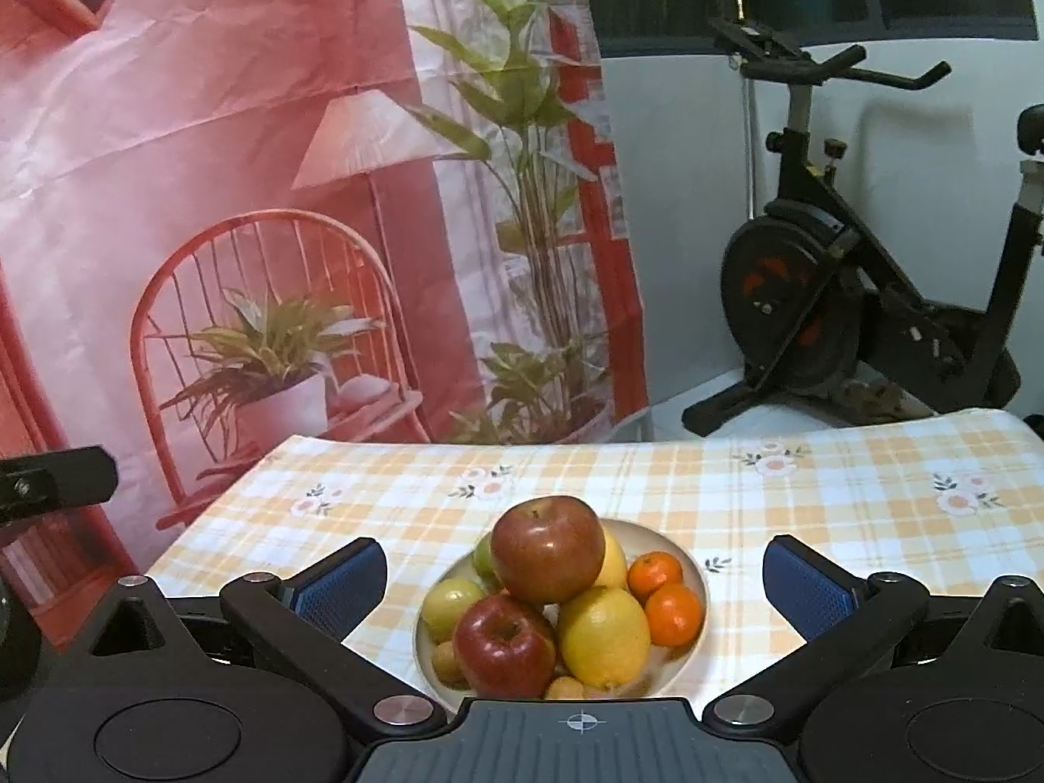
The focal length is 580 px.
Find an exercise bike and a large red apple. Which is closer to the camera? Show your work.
Exercise bike: pixel (819, 302), depth ≈ 125.3 cm
Large red apple: pixel (547, 547), depth ≈ 30.4 cm
Compare the depths: 30.4 < 125.3
Closer to the camera: large red apple
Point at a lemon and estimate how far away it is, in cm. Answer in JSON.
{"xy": [603, 630], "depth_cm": 30.2}
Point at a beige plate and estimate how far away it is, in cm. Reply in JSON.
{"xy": [638, 540], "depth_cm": 41.4}
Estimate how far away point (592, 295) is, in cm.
107.0
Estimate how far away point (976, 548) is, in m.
0.343
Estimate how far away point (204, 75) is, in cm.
53.7
